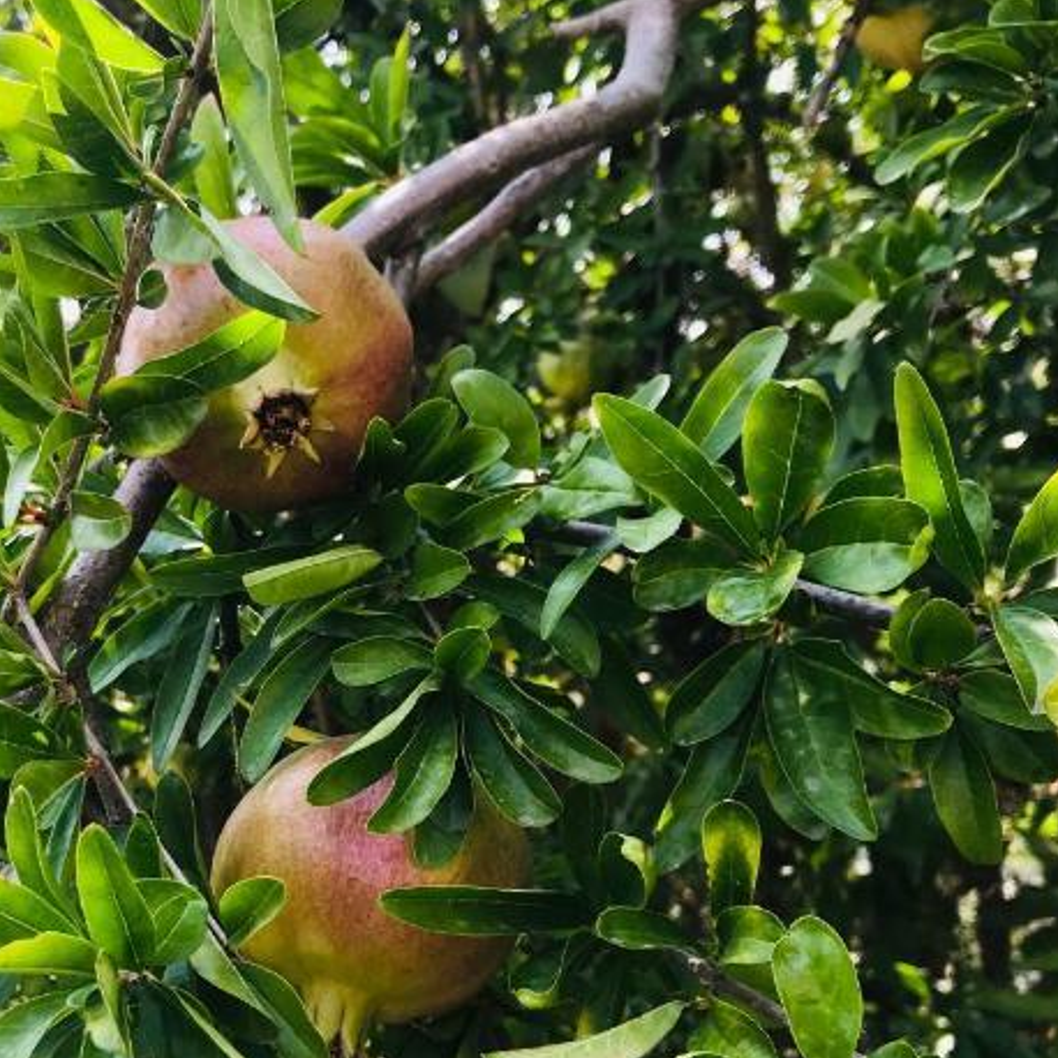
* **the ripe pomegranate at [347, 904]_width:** 3.0 in
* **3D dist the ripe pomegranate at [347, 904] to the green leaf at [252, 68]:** 8.2 in
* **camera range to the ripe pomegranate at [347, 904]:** 19.1 in
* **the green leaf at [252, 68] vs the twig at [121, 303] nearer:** The green leaf
